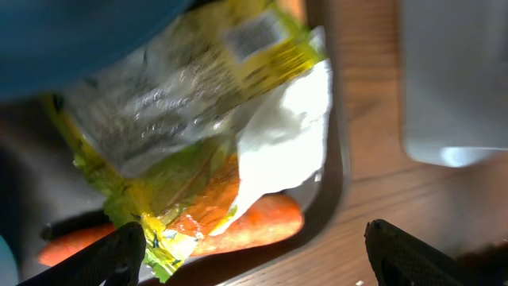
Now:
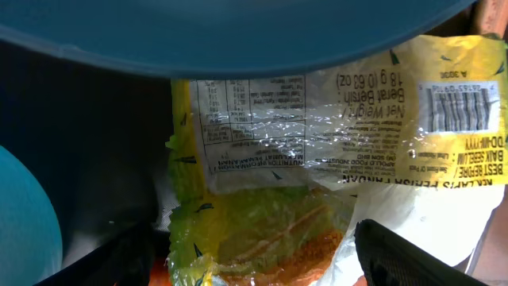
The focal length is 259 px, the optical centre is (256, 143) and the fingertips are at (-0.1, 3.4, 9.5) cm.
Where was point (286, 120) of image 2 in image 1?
[153, 101]
